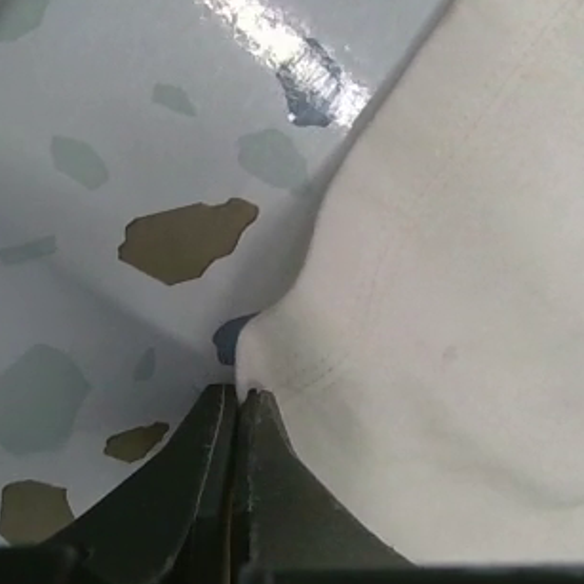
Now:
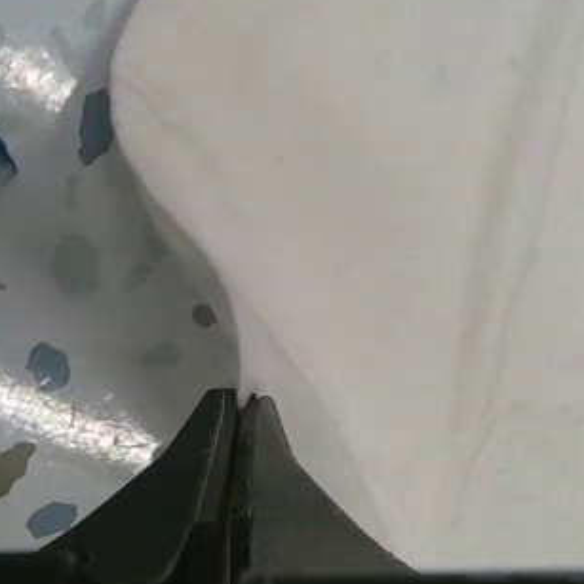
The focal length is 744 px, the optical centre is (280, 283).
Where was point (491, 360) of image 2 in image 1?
out of view
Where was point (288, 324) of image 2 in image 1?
out of view
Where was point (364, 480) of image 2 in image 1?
out of view
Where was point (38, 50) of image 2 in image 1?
out of view
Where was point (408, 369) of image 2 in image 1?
out of view
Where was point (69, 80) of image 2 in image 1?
out of view
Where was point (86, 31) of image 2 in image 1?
out of view
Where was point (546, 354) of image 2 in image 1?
out of view
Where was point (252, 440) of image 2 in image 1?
on the gripper
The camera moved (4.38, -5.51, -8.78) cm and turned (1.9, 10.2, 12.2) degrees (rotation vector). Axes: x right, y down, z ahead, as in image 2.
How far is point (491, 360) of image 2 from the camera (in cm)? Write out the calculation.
Same point in image 1: out of view, so can't triangulate
Depth ≈ 31.6 cm
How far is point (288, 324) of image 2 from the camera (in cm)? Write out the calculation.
Same point in image 1: out of view, so can't triangulate
Depth ≈ 26.4 cm
